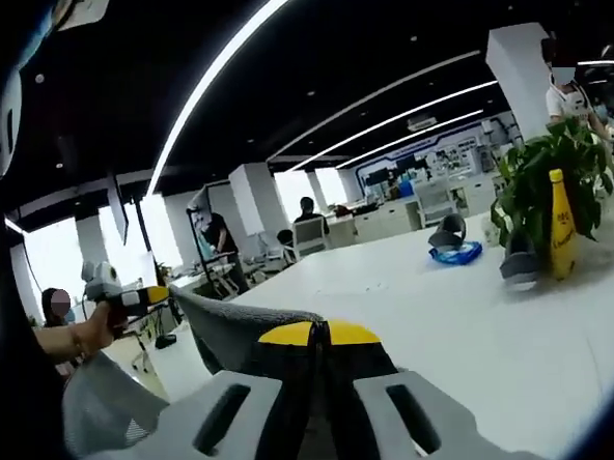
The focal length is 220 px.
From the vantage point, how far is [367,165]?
5235 mm

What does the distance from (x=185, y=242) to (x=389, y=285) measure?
460.7cm

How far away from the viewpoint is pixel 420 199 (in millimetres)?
2637

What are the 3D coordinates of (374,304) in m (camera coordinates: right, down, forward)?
(0.172, 0.191, 0.520)

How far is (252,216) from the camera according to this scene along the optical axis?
4697 mm

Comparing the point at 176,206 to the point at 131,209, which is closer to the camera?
the point at 131,209

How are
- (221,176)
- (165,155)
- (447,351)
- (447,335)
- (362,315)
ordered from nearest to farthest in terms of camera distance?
(447,351), (447,335), (362,315), (165,155), (221,176)

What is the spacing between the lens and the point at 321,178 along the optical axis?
505.1cm

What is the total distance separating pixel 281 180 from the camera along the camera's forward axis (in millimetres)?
5057

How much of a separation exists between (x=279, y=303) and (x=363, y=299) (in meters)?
0.335

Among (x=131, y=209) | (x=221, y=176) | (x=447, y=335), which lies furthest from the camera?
(x=221, y=176)

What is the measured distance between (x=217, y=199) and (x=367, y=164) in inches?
149.14

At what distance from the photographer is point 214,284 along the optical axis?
2.243 metres

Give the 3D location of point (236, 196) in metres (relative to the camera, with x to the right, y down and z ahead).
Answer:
(-1.629, -0.776, 4.879)

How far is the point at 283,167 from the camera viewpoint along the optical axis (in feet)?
16.950

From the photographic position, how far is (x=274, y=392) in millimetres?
50

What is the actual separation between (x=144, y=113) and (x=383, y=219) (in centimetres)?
342.3

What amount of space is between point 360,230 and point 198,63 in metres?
2.946

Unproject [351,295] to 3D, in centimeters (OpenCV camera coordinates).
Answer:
(13.1, 19.8, 62.6)

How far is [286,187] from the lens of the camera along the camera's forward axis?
507.4cm

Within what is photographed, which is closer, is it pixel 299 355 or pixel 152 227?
pixel 299 355

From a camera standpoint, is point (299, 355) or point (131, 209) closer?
point (299, 355)

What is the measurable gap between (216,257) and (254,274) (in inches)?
69.02
